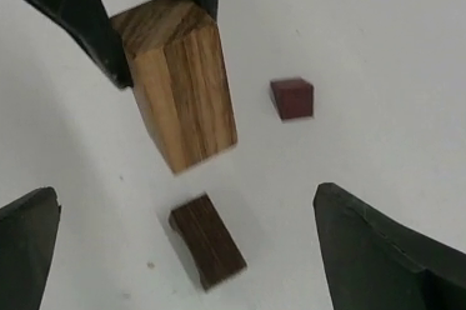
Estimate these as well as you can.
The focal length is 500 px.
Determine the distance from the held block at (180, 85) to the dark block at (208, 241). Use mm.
Approximately 195 mm.

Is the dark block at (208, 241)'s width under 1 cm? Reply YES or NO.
NO

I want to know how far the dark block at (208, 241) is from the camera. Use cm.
I'd estimate 34.1 cm.

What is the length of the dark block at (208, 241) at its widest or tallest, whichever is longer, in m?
around 0.059 m

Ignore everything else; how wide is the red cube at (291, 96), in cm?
Approximately 3.6 cm.

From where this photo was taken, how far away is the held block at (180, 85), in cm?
That's 16.9 cm.

